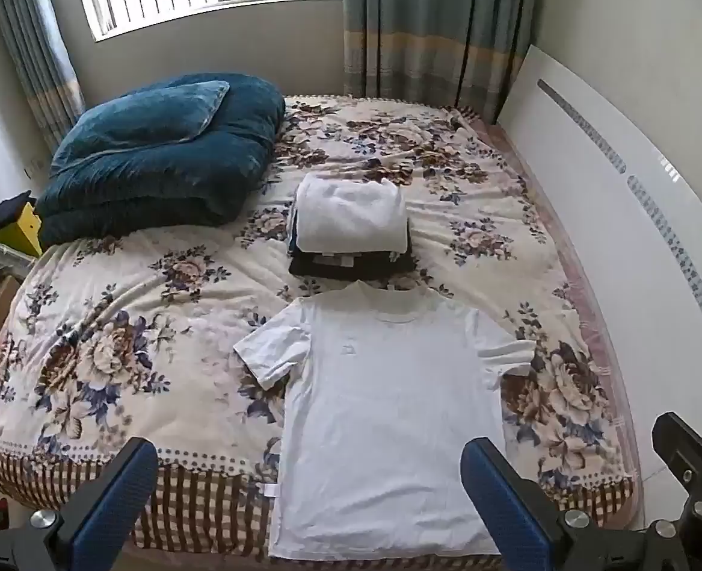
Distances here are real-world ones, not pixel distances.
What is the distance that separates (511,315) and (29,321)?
4.510ft

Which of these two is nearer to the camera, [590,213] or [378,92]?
[590,213]

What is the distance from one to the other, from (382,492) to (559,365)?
0.538 metres

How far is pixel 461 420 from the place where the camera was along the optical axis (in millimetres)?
706

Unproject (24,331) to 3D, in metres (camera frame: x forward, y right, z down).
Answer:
(0.758, -0.953, 0.105)

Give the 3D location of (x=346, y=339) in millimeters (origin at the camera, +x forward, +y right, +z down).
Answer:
(817, -9, 120)

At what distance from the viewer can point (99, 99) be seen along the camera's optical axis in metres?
1.647

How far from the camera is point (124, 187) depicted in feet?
3.020

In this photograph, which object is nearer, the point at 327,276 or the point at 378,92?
the point at 327,276

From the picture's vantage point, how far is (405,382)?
0.757 m

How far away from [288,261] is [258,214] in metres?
0.220

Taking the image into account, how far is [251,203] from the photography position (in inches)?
43.48

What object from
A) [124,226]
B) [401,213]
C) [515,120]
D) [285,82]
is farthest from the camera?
[285,82]

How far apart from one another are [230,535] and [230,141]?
1041 millimetres

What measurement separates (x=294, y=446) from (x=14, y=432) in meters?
0.728

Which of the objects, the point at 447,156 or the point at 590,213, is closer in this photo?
the point at 590,213

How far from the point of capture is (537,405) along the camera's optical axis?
2.399ft

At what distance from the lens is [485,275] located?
963 millimetres

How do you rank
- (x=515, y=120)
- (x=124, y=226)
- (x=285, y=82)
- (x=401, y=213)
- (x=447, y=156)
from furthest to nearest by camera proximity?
(x=285, y=82), (x=515, y=120), (x=447, y=156), (x=124, y=226), (x=401, y=213)

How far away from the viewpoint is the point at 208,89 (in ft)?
3.712

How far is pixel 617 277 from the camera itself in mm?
894

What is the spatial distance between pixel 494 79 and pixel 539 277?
124.3 centimetres

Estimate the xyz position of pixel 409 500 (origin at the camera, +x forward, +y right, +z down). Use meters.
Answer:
(0.595, 0.120, 0.395)
